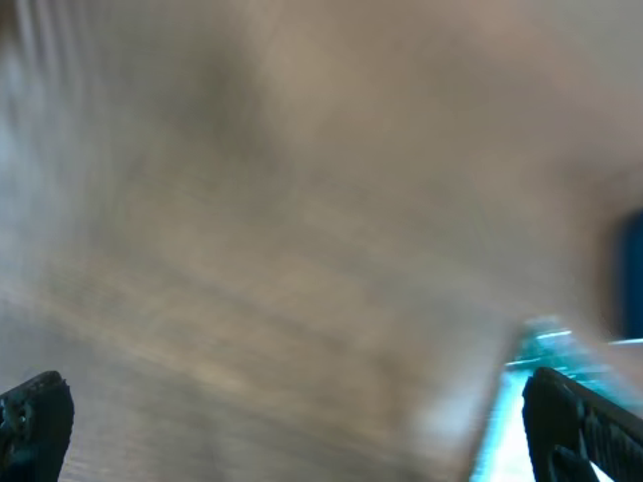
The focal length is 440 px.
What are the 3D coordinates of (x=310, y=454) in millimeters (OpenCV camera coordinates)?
(-7, 131, 266)

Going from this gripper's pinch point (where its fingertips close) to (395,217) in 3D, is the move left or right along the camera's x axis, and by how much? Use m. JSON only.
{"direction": "right", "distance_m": 0.059}

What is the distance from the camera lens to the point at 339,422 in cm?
27.6

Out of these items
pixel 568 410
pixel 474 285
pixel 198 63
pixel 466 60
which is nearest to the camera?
pixel 568 410

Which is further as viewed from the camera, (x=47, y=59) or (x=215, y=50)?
(x=215, y=50)

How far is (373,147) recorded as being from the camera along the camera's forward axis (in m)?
0.314

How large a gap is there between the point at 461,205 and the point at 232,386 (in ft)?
0.703

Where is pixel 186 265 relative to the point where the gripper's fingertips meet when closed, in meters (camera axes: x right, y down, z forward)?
(-0.073, -0.020, 0.155)

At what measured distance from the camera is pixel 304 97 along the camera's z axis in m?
0.296

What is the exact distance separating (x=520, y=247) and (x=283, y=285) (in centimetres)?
20.7

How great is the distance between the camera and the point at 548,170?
0.386 metres

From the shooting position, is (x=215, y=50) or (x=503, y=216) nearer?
(x=215, y=50)

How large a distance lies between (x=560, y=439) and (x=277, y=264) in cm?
20.8

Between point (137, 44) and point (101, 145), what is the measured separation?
6.7 cm

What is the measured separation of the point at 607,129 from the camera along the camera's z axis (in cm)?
42.8

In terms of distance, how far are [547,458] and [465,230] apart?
0.270 meters

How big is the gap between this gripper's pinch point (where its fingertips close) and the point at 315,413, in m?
0.190

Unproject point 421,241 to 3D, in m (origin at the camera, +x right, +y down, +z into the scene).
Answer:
(0.072, 0.000, 0.320)

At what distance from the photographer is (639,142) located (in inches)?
17.59

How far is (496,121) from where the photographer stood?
1.208ft

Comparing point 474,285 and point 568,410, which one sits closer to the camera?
point 568,410

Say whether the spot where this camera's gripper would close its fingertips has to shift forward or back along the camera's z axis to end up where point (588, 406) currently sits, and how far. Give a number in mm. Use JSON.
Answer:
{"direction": "back", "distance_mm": 20}

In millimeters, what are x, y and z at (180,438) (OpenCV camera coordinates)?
(-79, 110, 236)

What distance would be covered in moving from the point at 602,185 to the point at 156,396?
0.418 meters

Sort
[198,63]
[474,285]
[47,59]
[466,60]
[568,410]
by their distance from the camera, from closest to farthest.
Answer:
[568,410], [47,59], [198,63], [474,285], [466,60]

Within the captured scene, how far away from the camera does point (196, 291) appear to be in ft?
0.820

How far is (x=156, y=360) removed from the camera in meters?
0.236
